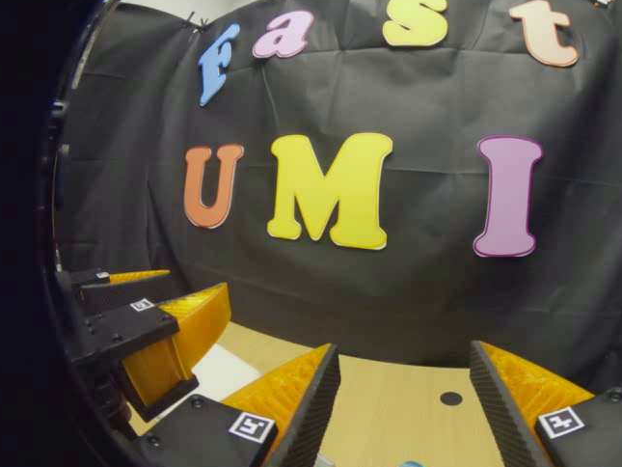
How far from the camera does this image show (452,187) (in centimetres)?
66.1

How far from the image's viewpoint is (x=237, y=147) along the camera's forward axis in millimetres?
954

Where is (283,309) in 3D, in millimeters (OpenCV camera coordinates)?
(-90, 256, 940)

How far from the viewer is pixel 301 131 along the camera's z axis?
83.3 centimetres

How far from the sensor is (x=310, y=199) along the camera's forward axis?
83.2 cm

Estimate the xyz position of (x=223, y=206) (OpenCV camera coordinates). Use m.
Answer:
(-0.292, -0.101, 1.010)

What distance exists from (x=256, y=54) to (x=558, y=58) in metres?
0.91

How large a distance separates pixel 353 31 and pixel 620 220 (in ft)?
3.08

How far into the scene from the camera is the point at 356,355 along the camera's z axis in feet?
2.80

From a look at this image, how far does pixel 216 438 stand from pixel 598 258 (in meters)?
0.86

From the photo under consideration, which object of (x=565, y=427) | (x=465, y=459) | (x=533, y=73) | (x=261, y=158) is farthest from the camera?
(x=261, y=158)

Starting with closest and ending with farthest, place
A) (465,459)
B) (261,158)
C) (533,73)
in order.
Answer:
(465,459)
(533,73)
(261,158)

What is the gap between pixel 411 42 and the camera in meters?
0.67

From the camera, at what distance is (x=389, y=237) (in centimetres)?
74.6

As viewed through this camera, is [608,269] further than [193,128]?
No

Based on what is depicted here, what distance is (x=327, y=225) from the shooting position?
82.2cm

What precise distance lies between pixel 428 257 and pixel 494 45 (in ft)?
2.14

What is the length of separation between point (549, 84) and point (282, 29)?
2.753 ft

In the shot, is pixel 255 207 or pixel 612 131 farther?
pixel 255 207

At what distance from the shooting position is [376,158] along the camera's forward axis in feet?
2.42

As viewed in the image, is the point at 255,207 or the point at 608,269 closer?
the point at 608,269

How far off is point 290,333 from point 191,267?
0.48 m

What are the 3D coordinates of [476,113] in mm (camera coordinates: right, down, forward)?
(368, -329, 619)
